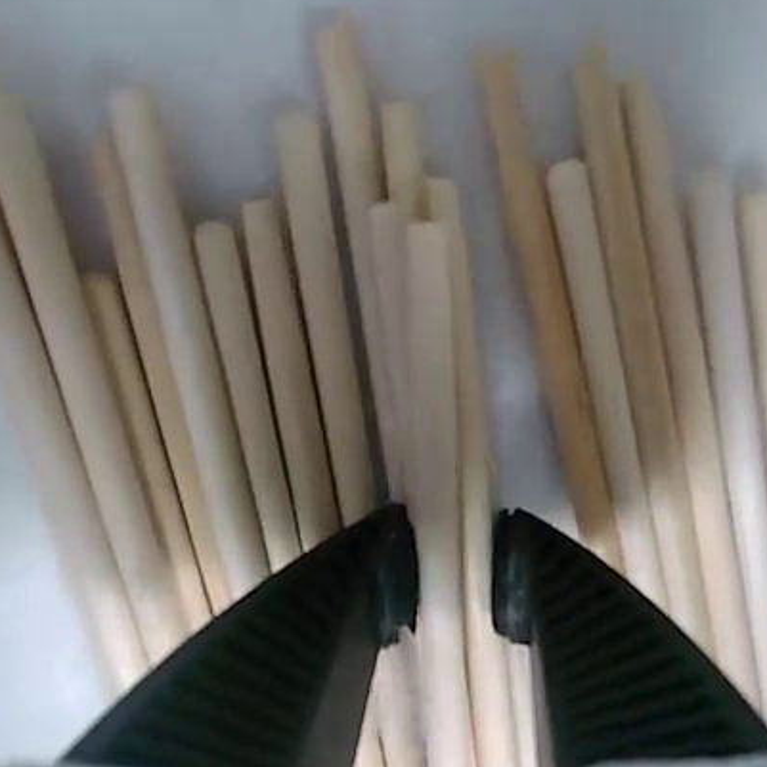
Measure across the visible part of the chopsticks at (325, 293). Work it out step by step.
Actual size ≈ 5.8 cm
Opposite edges: (294, 113), (363, 514)
Size in pixels = √((363 - 294)² + (514 - 113)²) = 407 px
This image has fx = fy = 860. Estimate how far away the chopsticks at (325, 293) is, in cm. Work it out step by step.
Distance from the camera = focal length × actual size / size in pixels = 860 × 5.8 / 407 = 12.3 cm
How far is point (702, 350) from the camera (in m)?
0.133
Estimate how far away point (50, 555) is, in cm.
13.1
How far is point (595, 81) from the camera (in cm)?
11.9
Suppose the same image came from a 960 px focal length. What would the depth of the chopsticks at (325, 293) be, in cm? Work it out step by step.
Distance from the camera = focal length × actual size / size in pixels = 960 × 5.8 / 407 = 13.7 cm
